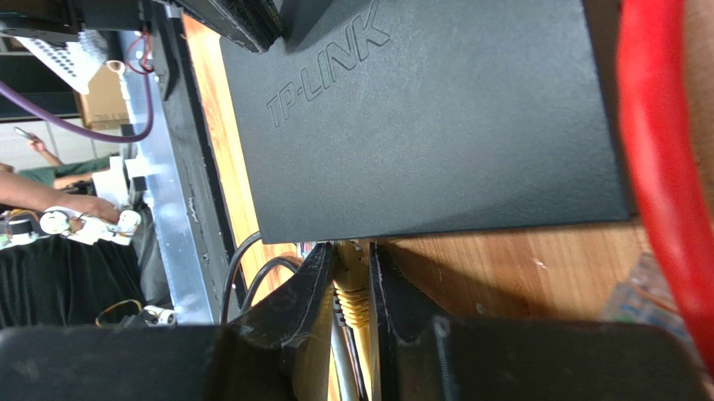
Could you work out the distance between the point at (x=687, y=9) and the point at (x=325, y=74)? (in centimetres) roughly 8.0 centimeters
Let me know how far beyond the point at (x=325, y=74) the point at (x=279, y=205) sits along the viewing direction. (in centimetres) roughly 4.7 centimeters
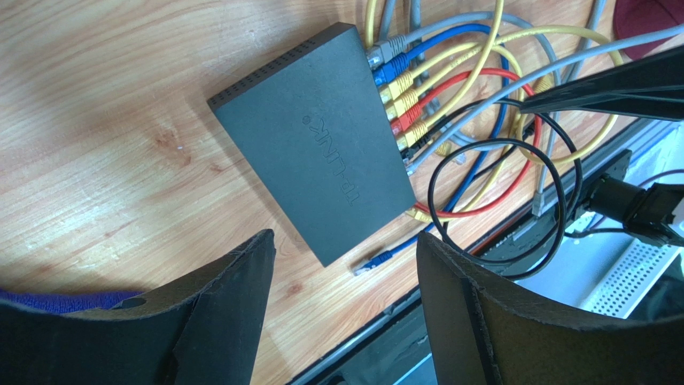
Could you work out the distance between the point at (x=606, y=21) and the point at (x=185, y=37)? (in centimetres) roughly 46.7 centimeters
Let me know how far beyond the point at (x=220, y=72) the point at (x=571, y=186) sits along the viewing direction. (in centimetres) roughly 33.3 centimeters
